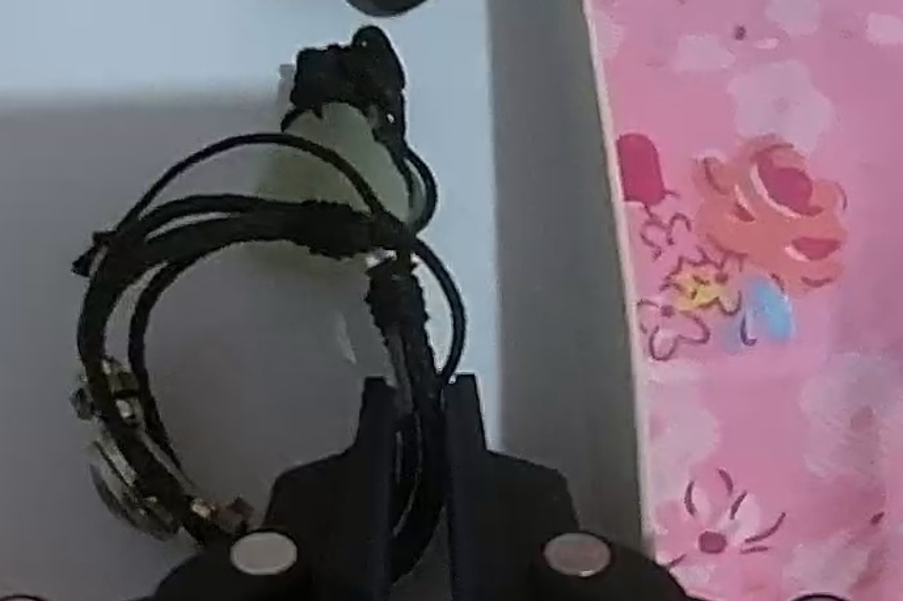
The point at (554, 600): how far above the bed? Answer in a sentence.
Its height is 2.3 inches.
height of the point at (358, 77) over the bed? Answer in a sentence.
It's 0.8 inches up.
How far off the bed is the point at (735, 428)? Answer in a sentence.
Its height is 0.0 inches.
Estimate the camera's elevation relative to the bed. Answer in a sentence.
It's 5.4 inches up.
